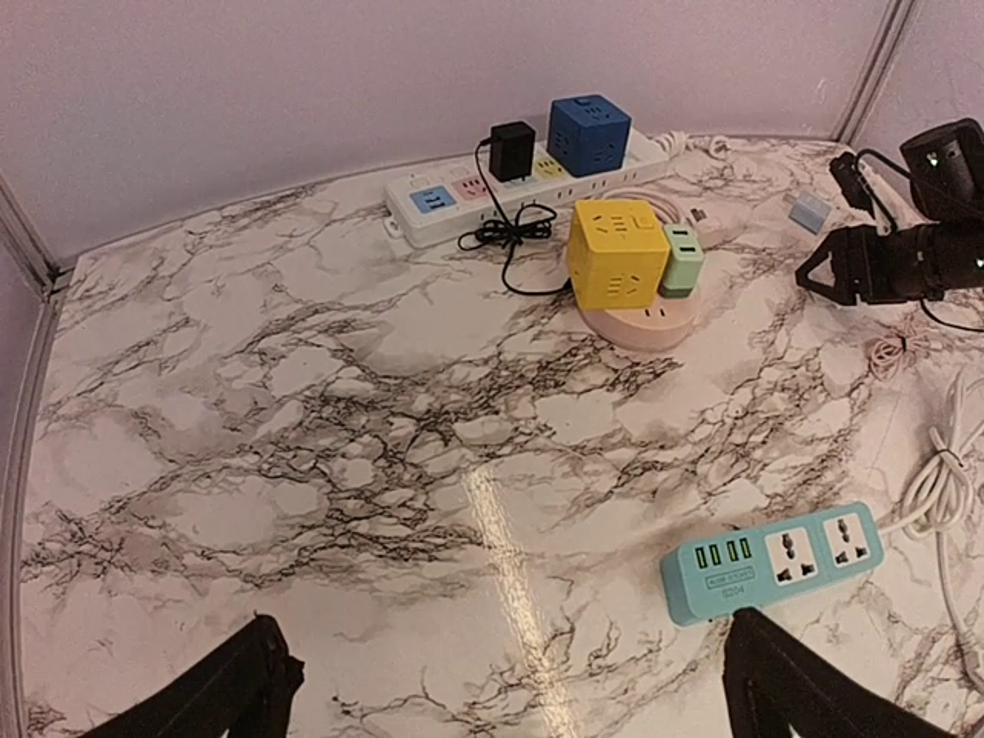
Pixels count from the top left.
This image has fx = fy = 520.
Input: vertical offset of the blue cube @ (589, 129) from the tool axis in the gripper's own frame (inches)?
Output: Up by 4.5 inches.
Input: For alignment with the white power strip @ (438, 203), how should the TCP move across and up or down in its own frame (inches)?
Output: Left by 2.3 inches and up by 1.8 inches.
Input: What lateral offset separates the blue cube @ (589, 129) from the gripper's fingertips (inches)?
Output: Right by 3.1 inches.
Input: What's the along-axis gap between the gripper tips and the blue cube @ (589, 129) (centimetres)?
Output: 42.7 centimetres.
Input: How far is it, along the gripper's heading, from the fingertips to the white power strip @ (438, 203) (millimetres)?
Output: 405 millimetres.
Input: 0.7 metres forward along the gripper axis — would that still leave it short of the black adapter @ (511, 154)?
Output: Nope.
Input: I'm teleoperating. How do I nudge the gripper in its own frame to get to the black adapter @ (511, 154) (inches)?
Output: Right by 0.2 inches, up by 3.5 inches and forward by 16.8 inches.
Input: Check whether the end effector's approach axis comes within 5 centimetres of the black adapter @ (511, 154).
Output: Nope.
